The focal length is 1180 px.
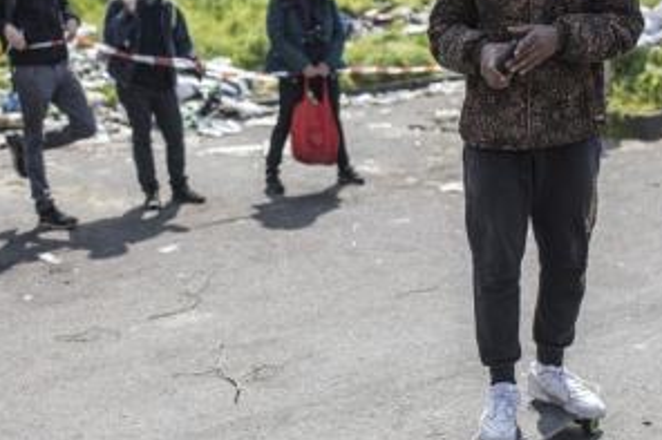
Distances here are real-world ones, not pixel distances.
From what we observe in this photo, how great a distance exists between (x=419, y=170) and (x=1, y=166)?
403 centimetres

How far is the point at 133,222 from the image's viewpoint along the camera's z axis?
8851 millimetres

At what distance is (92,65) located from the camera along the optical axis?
1511 centimetres

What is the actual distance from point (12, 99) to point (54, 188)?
3310 mm

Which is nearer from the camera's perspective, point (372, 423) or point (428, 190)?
point (372, 423)

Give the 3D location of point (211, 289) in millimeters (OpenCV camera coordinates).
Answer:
(-710, 410, 6979)

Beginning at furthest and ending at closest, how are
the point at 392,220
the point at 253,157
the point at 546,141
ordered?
the point at 253,157 > the point at 392,220 > the point at 546,141

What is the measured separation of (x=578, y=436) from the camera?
4680 millimetres

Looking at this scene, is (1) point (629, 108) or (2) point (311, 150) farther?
(1) point (629, 108)

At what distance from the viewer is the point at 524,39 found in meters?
4.01

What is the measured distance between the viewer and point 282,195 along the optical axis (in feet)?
31.5

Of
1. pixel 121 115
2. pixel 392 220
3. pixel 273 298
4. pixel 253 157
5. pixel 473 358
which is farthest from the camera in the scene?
pixel 121 115

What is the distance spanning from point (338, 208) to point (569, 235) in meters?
4.72

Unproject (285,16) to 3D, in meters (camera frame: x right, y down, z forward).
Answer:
(-0.38, -1.67, 9.60)

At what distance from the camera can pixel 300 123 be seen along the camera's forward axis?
949 centimetres

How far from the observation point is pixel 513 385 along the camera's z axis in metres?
4.44

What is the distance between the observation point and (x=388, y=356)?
223 inches

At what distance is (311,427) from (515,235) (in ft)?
3.93

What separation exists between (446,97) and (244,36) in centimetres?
338

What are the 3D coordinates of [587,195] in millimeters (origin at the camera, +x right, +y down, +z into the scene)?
(941, -92, 4362)

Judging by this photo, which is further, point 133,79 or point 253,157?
point 253,157

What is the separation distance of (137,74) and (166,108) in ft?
1.22

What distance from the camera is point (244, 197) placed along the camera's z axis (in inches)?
377
